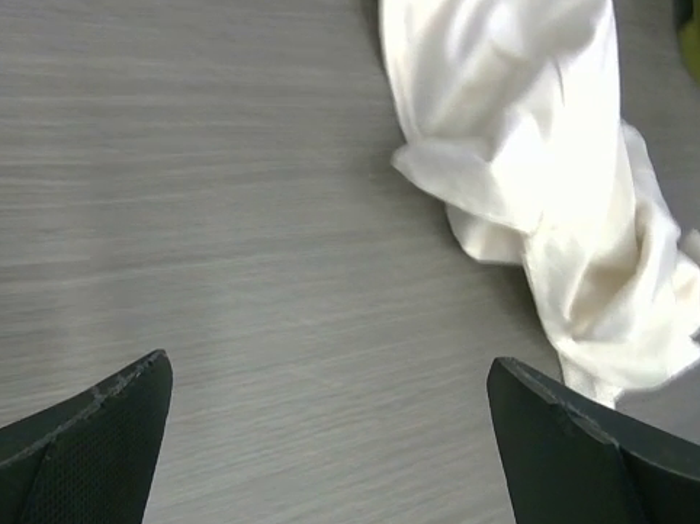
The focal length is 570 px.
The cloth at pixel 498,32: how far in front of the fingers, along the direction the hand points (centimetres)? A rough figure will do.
26
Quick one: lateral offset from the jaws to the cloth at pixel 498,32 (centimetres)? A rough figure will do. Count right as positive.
10
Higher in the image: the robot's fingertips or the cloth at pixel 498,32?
the cloth at pixel 498,32
